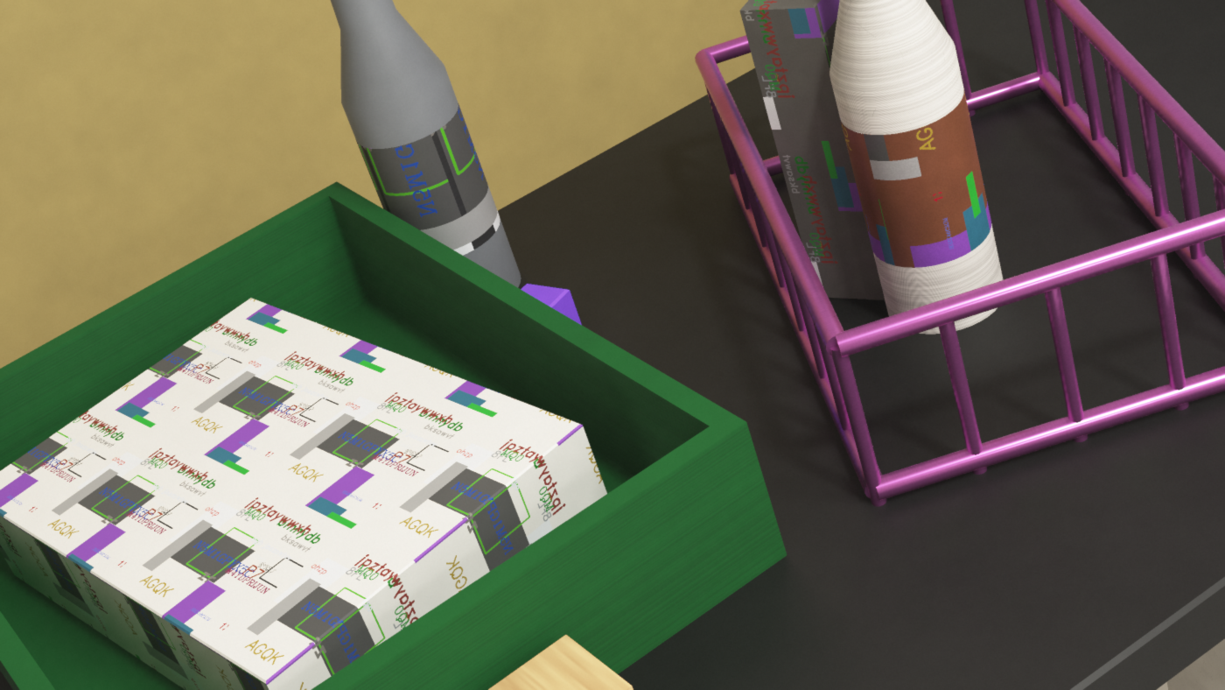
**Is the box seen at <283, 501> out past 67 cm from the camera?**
Yes.

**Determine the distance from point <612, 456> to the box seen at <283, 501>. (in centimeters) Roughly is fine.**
16

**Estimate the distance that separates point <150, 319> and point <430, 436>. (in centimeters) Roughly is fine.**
25

